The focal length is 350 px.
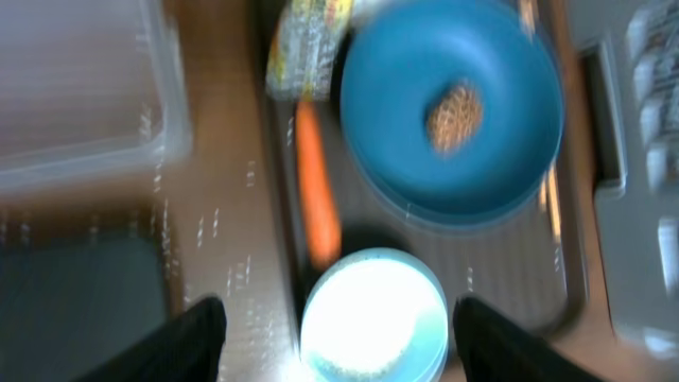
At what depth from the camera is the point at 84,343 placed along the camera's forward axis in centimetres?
27.0

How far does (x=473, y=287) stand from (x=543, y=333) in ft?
0.313

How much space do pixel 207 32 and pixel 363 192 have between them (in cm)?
19.3

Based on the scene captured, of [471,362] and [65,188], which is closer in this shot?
[471,362]

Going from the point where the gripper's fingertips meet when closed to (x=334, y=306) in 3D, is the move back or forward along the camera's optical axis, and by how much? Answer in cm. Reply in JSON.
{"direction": "forward", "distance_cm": 18.4}

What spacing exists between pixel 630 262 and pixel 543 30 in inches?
9.91

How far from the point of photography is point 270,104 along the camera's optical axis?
30.0cm

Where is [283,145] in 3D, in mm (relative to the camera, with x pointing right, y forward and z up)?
(-51, 301, 40)

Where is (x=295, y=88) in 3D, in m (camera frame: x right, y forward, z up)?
(-0.040, 0.298, 0.089)

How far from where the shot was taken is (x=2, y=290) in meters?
0.260

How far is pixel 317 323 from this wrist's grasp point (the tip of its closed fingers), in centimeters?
19.1

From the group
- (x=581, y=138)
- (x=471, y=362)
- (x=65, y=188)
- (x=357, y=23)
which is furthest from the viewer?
(x=581, y=138)

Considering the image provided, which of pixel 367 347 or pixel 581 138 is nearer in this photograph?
pixel 367 347

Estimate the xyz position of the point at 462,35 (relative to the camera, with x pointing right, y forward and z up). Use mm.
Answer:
(111, 317, 144)

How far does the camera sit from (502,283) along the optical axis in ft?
1.122

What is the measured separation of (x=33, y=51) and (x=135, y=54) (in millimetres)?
71

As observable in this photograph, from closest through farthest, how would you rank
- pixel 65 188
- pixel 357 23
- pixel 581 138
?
pixel 65 188 → pixel 357 23 → pixel 581 138

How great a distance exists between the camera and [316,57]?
28.6 centimetres

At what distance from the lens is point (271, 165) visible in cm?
30.0

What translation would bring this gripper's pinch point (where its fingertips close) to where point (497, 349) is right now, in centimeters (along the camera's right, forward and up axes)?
(3.4, -2.3, 0.0)

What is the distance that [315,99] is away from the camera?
1.009 ft

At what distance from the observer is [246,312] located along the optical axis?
0.975 ft

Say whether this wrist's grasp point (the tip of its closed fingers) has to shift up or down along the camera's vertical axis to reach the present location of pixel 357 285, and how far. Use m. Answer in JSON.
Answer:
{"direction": "down", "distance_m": 0.043}

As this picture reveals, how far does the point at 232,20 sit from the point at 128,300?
0.820 feet

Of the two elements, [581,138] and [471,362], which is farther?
[581,138]

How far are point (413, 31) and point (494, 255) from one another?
8.95 inches

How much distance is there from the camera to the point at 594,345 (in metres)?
0.366
